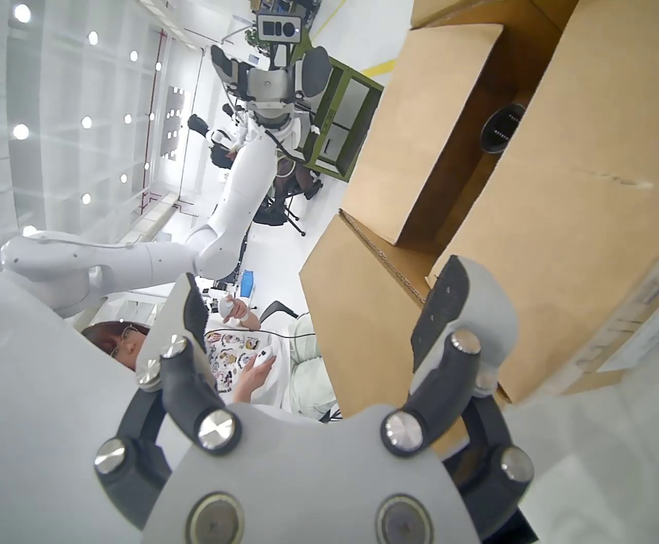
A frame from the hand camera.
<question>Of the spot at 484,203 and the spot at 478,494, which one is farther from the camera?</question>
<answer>The spot at 484,203</answer>
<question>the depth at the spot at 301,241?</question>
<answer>2865mm</answer>
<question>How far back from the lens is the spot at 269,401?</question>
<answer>827mm</answer>
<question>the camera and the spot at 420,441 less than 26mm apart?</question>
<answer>Nope</answer>
